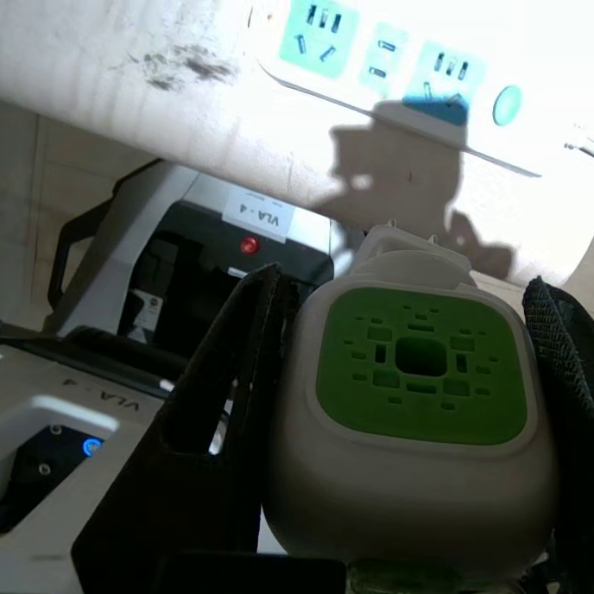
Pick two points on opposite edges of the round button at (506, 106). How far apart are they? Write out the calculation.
Physical span ≈ 2.2 cm
Edge pixels: (498, 124), (517, 86)
Apparent span = √((517 - 498)² + (124 - 86)²) = 42 px
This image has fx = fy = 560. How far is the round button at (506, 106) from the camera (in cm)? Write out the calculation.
Depth = focal length × physical span / apparent span = 560 × 2.2 / 42 = 29.3 cm
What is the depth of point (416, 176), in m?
0.33
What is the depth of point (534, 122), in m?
0.31
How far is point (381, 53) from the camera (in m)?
0.30
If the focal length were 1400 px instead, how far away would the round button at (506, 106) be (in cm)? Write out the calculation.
Depth = focal length × physical span / apparent span = 1400 × 2.2 / 42 = 73.3 cm
